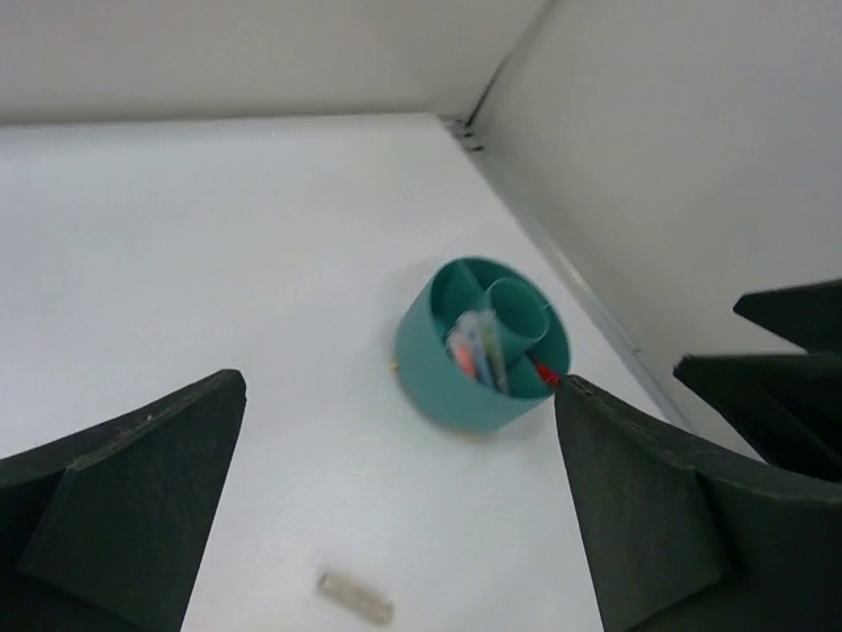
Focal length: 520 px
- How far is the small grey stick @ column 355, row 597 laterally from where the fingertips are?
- left 38 mm
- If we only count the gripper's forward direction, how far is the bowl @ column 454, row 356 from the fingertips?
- 159 mm
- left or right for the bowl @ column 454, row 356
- right
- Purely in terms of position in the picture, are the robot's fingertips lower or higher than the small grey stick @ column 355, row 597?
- higher
